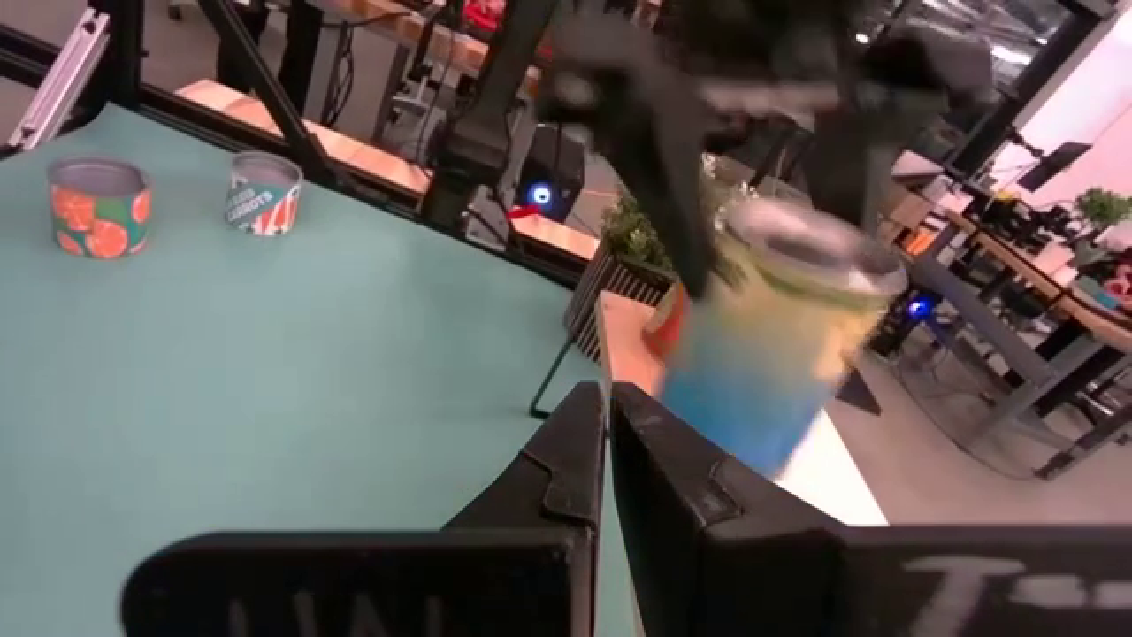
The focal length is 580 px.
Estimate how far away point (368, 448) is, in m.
0.426
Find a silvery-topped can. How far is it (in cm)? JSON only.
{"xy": [807, 282], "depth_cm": 19.4}
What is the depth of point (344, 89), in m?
1.736
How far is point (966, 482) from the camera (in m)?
2.553
